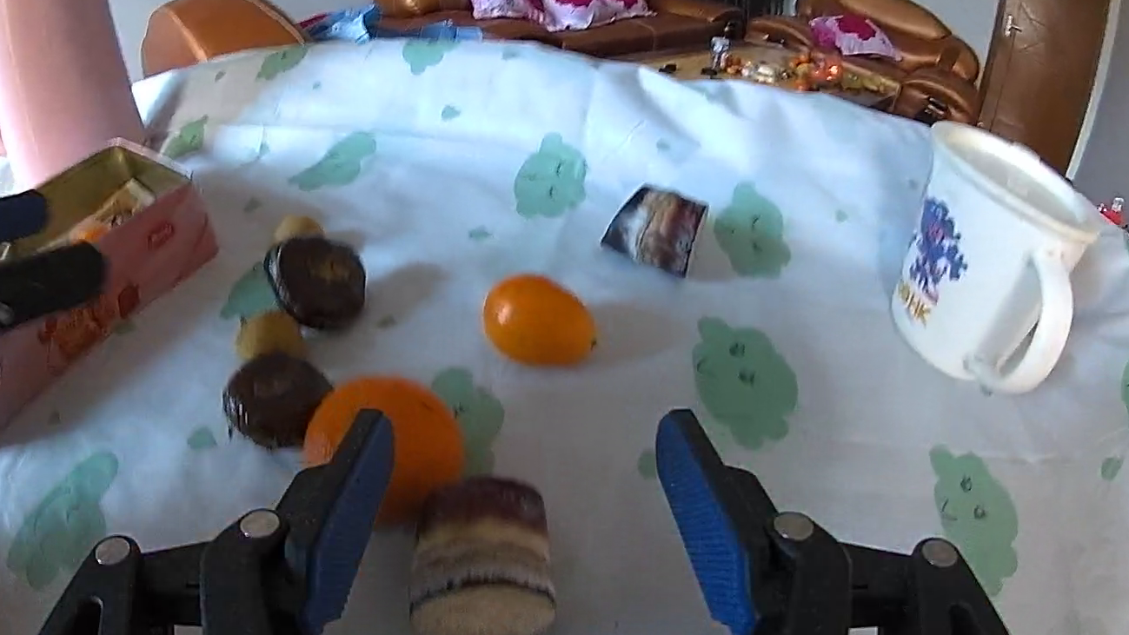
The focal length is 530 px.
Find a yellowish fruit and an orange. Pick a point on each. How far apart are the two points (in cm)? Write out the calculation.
Yellowish fruit: pixel (272, 332), depth ≈ 18.7 cm
Orange: pixel (533, 320), depth ≈ 18.9 cm
Offset across the image ≈ 9.9 cm
Depth offset = 18.9 − 18.7 = 0.2 cm
Distance = √(offset across the image² + depth offset²) = √(9.9² + 0.2²) = 9.9 cm
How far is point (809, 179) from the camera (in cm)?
27.4
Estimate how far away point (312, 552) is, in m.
0.07
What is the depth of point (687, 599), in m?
0.13
